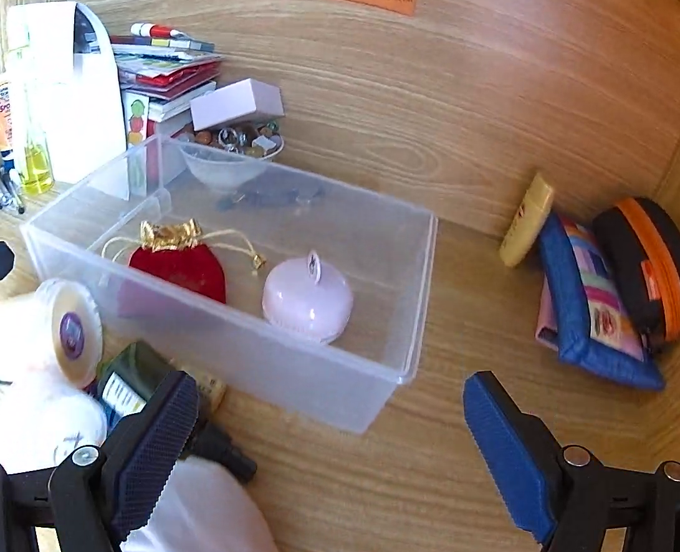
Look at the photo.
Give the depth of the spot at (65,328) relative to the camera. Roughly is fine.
About 180 mm
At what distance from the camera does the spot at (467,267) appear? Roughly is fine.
About 368 mm
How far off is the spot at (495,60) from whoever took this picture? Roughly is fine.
About 305 mm
